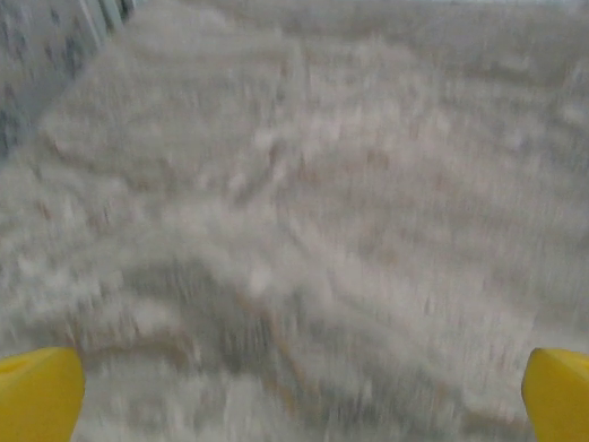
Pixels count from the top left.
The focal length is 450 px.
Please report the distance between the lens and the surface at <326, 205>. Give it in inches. Maybe 9.9 in.
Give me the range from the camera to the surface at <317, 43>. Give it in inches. I'd say 14.3 in.
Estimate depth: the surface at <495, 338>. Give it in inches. It's 7.8 in away.
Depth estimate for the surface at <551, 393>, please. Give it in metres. Estimated at 0.084 m.
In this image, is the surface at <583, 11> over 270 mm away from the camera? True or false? true
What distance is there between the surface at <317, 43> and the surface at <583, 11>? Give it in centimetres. Roughly 24.0 cm in a straight line.
